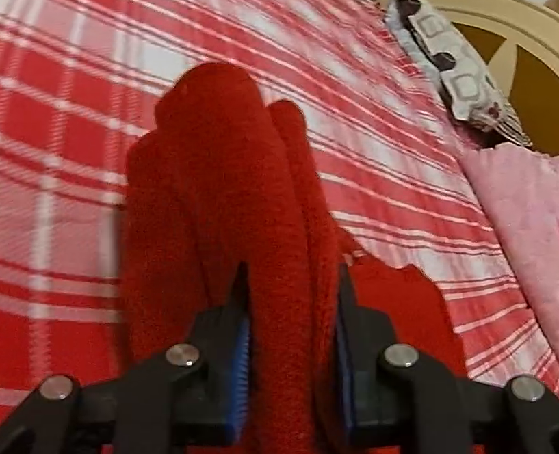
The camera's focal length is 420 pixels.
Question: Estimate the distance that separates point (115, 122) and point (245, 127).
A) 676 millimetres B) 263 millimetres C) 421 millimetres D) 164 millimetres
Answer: D)

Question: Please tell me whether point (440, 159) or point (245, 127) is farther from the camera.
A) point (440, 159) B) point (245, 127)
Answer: A)

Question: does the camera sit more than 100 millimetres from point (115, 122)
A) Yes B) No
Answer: A)

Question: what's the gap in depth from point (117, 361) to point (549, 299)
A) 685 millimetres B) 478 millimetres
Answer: B)

